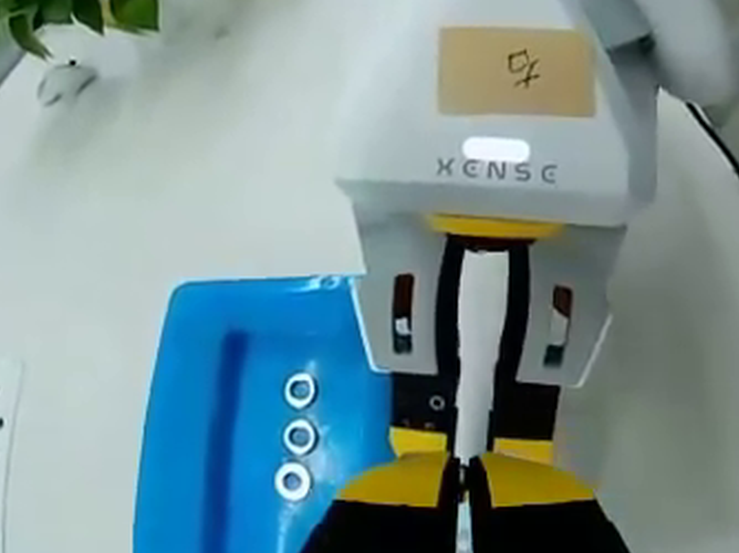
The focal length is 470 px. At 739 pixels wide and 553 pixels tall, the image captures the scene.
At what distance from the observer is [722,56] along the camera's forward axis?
59mm

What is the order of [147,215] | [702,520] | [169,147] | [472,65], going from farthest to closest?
[169,147], [147,215], [702,520], [472,65]

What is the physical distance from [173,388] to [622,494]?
232 millimetres

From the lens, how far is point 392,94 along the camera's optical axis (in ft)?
0.24

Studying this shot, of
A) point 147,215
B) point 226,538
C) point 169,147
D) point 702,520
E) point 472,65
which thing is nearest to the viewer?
point 472,65

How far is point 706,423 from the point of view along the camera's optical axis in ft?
0.61

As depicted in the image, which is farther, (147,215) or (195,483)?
(147,215)

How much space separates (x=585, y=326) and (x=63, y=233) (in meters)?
0.45

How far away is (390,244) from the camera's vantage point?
5.73 inches

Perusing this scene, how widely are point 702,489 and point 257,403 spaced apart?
9.54 inches

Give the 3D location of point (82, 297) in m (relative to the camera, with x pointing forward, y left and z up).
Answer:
(0.336, 0.240, -0.021)

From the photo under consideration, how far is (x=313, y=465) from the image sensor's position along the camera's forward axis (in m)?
0.23

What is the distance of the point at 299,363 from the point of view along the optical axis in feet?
0.86

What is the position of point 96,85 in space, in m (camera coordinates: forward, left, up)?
(0.535, 0.397, 0.250)

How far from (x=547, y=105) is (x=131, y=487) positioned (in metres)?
0.30

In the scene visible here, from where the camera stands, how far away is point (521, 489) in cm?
8.6

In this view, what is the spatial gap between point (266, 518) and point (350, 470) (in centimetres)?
5.5

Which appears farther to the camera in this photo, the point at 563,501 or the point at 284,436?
the point at 284,436

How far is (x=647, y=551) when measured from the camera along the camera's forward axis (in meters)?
0.17

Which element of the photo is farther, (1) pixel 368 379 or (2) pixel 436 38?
(1) pixel 368 379

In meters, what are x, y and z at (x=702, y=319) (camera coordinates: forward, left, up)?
(0.214, -0.185, -0.028)

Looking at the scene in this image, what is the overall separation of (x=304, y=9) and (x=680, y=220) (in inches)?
18.15

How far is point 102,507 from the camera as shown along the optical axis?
0.24 metres
